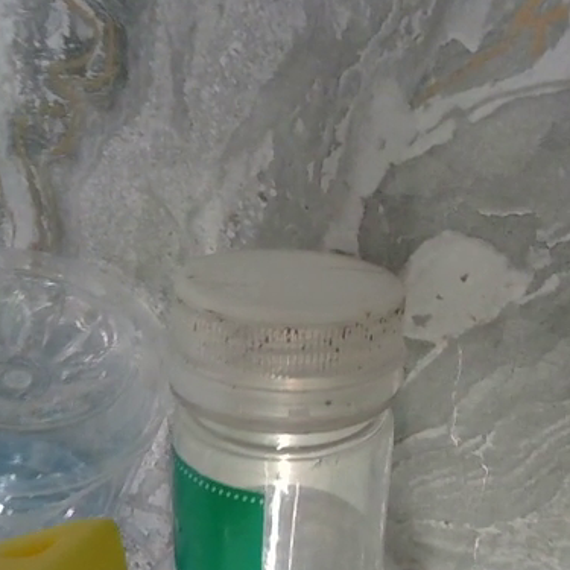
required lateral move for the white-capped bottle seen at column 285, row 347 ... left
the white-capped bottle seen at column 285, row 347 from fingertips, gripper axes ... 1.2 cm to the left, 3.1 cm up and 0.7 cm forward
